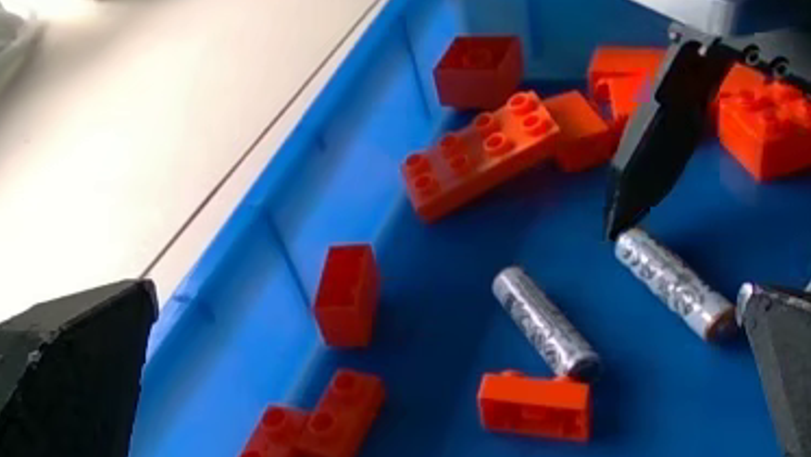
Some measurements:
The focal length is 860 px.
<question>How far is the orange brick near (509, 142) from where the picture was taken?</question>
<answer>From the lens, the orange brick near (509, 142) is about 30.8 centimeters away.</answer>
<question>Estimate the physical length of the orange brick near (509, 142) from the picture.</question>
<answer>The object referred to as the orange brick near (509, 142) is roughly 5.7 centimeters long.</answer>
